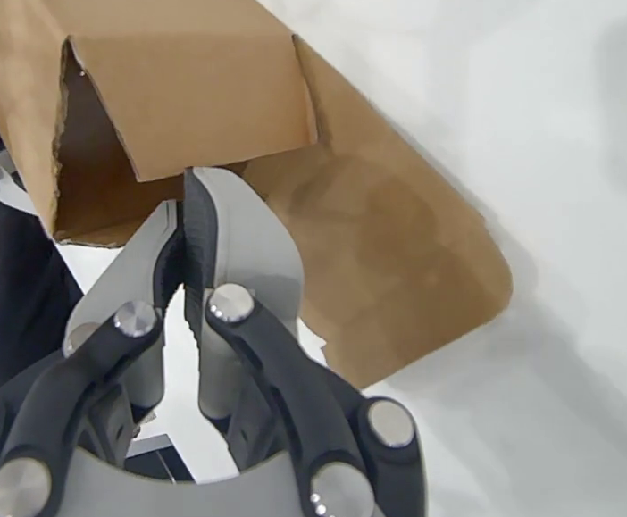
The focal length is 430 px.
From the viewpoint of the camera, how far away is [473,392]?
0.469 ft

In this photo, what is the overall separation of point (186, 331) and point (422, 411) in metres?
0.156

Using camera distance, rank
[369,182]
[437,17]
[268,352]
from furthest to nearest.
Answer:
[369,182], [437,17], [268,352]

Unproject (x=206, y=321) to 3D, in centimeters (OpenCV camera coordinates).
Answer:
(-2.1, 1.3, 8.5)

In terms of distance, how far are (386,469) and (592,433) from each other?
7.8 cm

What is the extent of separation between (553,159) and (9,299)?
61.3 cm

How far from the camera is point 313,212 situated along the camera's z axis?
0.151m

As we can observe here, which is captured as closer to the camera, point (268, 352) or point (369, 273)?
point (268, 352)

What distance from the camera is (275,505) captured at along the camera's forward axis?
62 mm

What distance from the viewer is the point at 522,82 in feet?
0.344

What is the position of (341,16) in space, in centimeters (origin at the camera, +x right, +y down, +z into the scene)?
(1.0, -7.4, 12.6)

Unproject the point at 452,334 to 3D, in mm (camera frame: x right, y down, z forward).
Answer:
(38, 21, 135)

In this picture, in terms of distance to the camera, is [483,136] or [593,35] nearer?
[593,35]

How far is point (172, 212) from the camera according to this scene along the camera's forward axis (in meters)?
0.114

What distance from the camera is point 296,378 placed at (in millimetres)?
79

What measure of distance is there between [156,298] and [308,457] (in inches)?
1.83

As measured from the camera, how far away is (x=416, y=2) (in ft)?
0.365

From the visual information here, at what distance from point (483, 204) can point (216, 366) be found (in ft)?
0.262

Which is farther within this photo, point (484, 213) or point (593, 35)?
point (484, 213)

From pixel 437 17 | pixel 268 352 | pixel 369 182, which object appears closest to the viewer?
pixel 268 352

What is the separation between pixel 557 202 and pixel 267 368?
3.08 inches

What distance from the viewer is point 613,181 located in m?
0.102

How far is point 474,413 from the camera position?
14.6 centimetres
